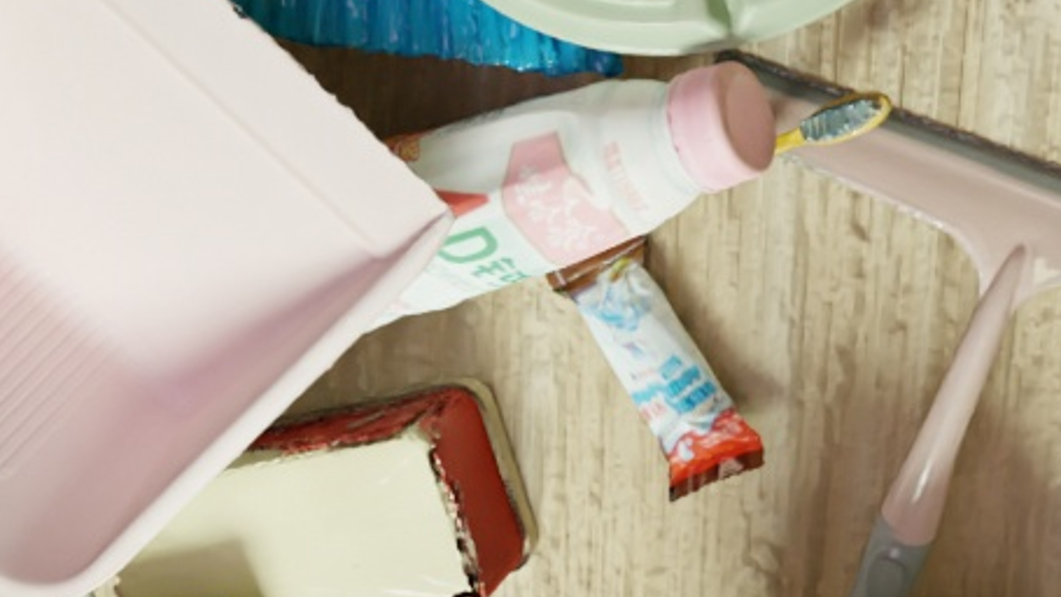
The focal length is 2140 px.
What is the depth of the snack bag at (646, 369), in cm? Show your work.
Edge pixels: (598, 256), (721, 479)
Real span ≈ 9.6 cm
Apparent span = √((721 − 598)² + (479 − 256)²) = 255 px
Depth = focal length × real span ÷ apparent span = 2140 × 9.6 ÷ 255 = 80.6 cm
